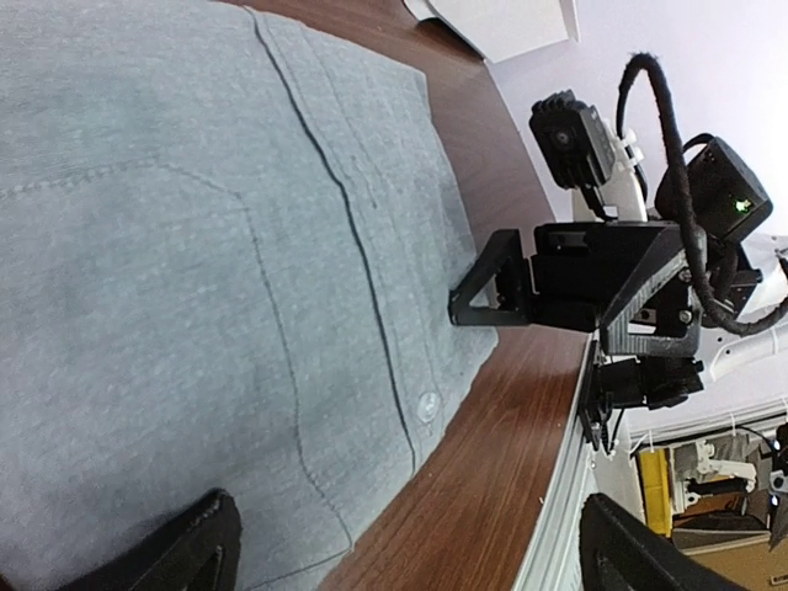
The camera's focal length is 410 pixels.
> Locate a button and estimate the distance from the camera (m). Answer 'null' if you can't see it.
427,403, 0.197 meters
